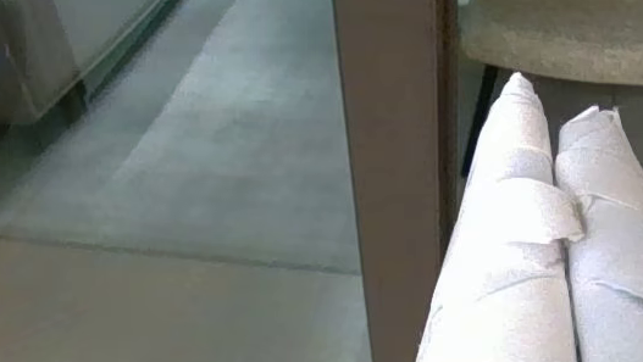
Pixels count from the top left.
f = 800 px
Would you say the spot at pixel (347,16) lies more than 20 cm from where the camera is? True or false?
True.
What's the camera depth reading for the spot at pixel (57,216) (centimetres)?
84.4 cm.
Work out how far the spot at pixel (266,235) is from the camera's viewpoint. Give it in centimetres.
77.4 cm.
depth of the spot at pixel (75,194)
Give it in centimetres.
81.3 cm.
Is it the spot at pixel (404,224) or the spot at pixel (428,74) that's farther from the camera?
The spot at pixel (404,224).
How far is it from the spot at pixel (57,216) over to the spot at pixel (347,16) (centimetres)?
42.2 cm.
